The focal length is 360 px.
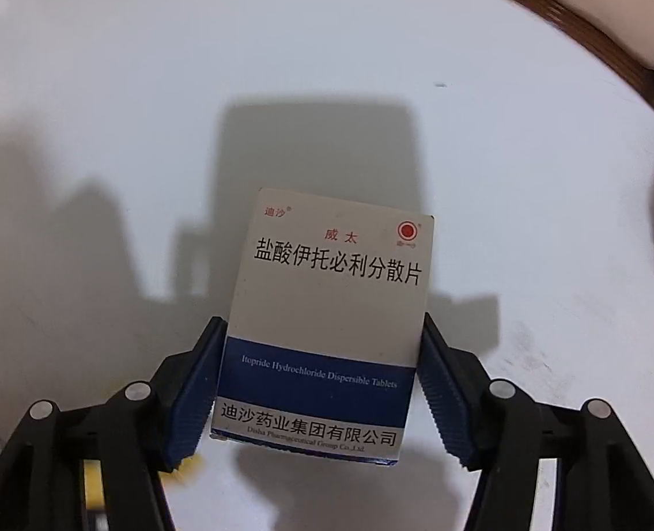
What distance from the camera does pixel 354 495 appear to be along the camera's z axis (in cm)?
12.2

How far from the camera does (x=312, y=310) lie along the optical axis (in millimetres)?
105

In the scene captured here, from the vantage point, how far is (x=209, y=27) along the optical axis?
0.539 feet

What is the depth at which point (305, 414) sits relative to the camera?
0.098 m

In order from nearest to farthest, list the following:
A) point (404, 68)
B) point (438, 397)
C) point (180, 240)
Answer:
point (438, 397), point (180, 240), point (404, 68)

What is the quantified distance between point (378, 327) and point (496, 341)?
0.066 m

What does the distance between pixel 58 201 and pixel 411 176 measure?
0.175 metres

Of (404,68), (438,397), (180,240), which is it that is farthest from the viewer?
(404,68)

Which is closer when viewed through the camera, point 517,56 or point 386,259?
point 386,259

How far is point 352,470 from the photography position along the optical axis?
0.407ft

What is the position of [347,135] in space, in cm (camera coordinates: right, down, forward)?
(0.9, -5.8, 15.1)

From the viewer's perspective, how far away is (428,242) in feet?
0.356

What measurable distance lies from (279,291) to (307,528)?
10.4cm

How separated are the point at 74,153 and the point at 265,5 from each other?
141 mm

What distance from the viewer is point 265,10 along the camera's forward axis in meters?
0.168

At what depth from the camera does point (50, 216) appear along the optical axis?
0.140 meters

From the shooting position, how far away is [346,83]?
0.517 feet

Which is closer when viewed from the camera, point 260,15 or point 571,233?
point 571,233

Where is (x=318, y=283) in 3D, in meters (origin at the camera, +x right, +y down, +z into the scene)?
(-0.002, 0.005, 0.106)

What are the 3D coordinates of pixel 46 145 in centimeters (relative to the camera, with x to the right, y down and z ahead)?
(-16.2, -6.4, 14.7)

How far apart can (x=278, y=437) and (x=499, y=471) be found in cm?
6.5

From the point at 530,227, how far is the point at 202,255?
0.147 metres

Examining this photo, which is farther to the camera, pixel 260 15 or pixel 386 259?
pixel 260 15
